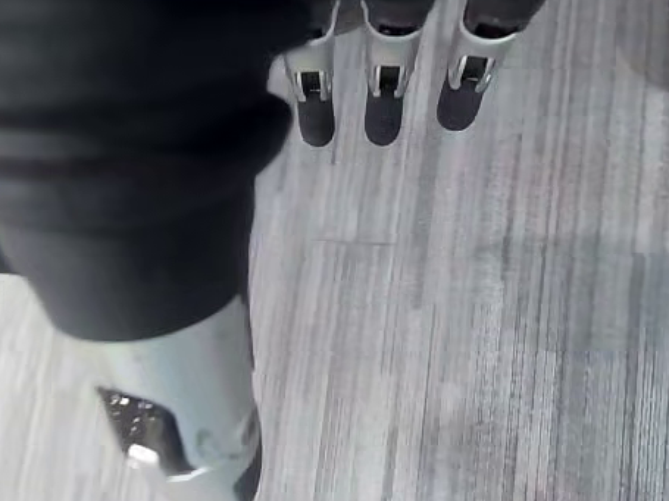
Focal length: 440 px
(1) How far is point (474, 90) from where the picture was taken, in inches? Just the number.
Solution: 5
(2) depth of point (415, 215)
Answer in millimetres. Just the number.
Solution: 714
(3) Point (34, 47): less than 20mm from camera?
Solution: No.
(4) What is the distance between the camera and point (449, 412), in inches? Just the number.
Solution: 24
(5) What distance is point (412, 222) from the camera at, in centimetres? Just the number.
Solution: 71
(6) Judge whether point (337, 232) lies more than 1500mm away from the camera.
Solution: No.
